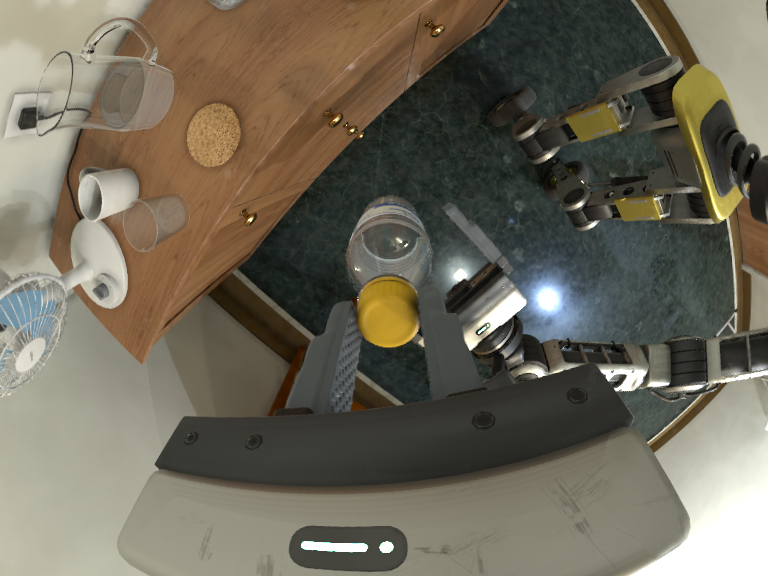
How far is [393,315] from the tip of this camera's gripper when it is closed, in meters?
0.010

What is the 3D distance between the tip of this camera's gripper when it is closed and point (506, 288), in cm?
18.9

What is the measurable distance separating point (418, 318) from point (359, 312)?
28 millimetres

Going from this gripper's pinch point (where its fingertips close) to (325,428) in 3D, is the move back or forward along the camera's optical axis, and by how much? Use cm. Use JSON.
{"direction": "back", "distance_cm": 9.1}

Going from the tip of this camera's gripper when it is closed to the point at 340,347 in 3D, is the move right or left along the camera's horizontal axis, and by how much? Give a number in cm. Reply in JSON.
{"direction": "left", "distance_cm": 1.9}

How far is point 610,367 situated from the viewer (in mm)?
314

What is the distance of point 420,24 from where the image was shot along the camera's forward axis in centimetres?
39.5

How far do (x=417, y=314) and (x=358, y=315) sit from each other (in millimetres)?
28

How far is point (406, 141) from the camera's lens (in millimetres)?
1094

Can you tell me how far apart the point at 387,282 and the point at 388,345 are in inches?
1.22

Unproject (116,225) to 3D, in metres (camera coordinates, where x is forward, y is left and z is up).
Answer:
(0.433, 0.524, 0.122)

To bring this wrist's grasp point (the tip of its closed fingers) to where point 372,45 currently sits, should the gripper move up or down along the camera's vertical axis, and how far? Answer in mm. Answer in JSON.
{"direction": "up", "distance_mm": 340}

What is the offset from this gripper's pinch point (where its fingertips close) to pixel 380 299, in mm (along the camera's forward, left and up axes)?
(-14, 4, 7)

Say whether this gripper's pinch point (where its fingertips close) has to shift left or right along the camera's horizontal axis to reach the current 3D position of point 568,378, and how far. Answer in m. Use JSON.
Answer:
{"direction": "right", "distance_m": 0.038}

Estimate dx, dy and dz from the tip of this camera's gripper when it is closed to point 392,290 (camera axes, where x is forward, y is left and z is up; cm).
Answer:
(-1.1, -0.2, 1.1)

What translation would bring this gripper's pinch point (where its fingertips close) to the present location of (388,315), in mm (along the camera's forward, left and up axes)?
(-10, 0, -1)

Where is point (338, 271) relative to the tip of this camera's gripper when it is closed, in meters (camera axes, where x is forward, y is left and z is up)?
(1.174, 0.200, 0.083)

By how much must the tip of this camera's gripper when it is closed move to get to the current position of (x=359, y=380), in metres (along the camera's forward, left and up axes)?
(1.429, 0.132, -0.480)

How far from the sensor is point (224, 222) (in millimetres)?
510

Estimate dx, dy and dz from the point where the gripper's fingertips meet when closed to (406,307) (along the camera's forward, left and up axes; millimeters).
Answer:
(-12, -8, 3)
